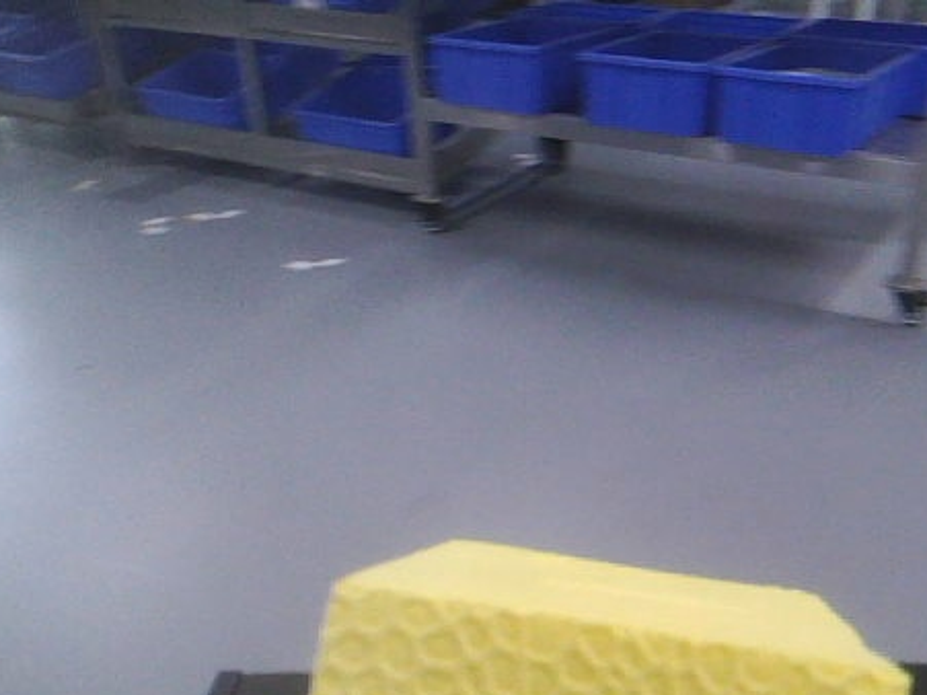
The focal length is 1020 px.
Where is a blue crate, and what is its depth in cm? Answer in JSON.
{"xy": [804, 93], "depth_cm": 219.4}
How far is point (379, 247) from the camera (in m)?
2.894
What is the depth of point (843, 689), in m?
0.092
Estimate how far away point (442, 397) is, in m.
2.173
